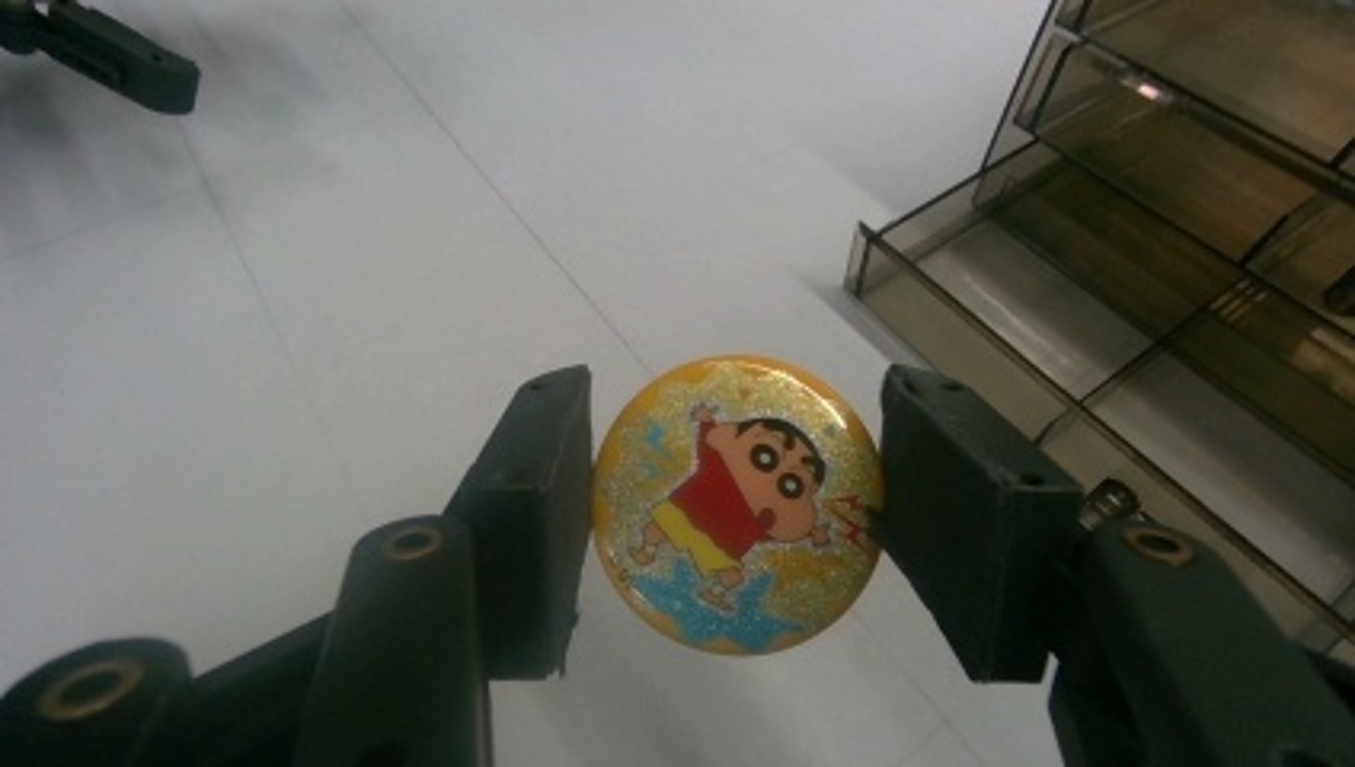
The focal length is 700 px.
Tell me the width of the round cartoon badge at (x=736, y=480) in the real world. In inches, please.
roughly 1.4 inches
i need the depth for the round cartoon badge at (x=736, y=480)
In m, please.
That's 0.084 meters.
